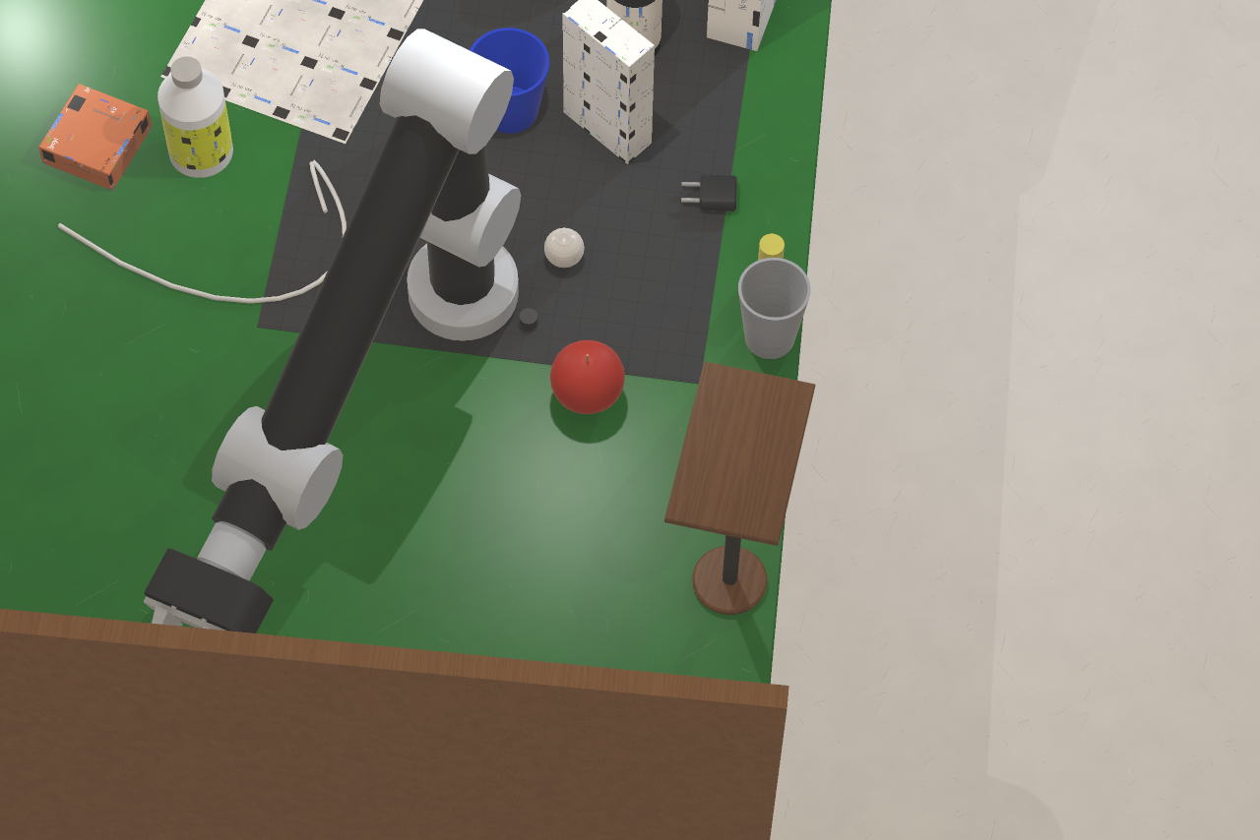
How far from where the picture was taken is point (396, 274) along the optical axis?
3075 mm

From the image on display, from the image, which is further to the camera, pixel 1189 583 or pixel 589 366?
pixel 1189 583

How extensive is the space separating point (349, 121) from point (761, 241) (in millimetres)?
451

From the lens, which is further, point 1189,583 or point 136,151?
point 1189,583

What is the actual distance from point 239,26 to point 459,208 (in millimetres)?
484

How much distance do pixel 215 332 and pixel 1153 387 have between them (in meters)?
1.333

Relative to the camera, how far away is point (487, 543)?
10.663ft

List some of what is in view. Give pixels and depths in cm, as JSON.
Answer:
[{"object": "cap", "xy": [528, 319], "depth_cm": 335.2}, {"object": "bottle", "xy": [195, 119], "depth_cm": 335.1}]

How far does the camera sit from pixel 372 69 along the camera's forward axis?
11.501ft

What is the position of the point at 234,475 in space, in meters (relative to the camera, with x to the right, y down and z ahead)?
(-0.363, 0.051, 3.113)

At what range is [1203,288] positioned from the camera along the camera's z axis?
4237 millimetres

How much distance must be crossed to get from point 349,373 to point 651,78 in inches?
18.96

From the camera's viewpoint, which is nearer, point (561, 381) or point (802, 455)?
point (561, 381)

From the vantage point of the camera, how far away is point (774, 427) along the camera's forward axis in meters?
3.007

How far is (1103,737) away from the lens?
3949mm

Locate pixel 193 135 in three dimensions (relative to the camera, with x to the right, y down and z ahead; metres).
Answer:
(-0.435, -0.284, 3.372)

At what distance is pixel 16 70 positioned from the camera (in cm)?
350.1

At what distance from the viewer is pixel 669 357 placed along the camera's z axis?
131.81 inches
